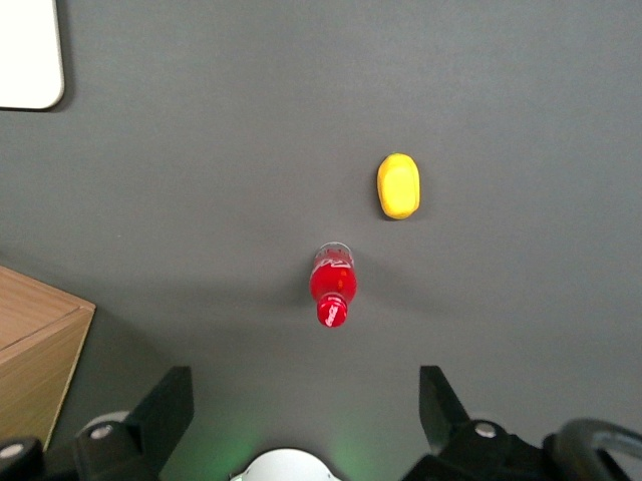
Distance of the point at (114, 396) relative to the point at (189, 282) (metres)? Roughly 0.225 m
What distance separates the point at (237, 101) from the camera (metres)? Roughly 0.489 m
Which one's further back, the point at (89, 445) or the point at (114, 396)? The point at (114, 396)
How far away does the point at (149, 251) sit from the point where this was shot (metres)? Roughly 0.533 m
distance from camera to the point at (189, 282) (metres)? Roughly 0.543 m
